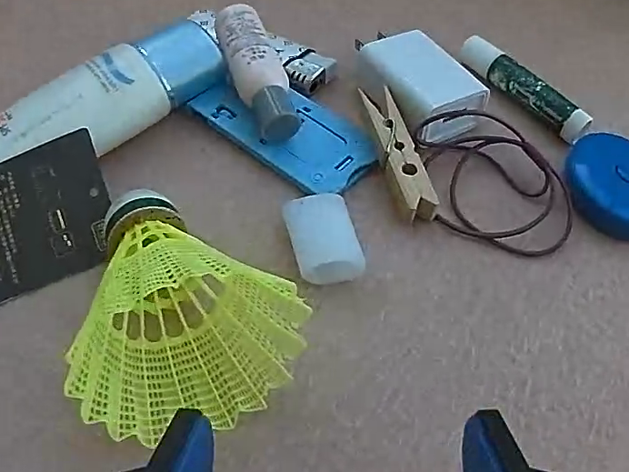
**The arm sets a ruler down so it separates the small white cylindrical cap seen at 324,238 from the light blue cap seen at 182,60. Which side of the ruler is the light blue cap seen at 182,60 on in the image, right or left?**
left

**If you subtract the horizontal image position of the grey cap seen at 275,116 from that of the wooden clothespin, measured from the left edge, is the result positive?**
yes

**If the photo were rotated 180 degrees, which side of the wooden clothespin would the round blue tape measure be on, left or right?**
left

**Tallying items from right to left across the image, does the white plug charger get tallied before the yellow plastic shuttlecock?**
yes

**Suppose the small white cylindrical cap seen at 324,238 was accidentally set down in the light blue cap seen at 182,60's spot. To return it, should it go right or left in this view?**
right

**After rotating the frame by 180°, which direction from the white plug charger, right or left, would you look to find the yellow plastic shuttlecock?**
right

